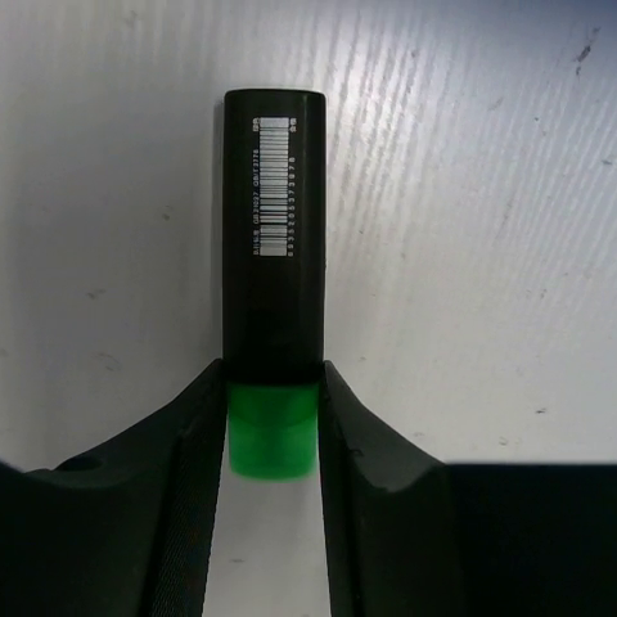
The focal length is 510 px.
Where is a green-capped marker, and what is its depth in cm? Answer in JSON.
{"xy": [274, 127], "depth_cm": 12.0}
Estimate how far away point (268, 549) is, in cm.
18.0
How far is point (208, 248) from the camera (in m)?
0.140
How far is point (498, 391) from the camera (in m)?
0.165
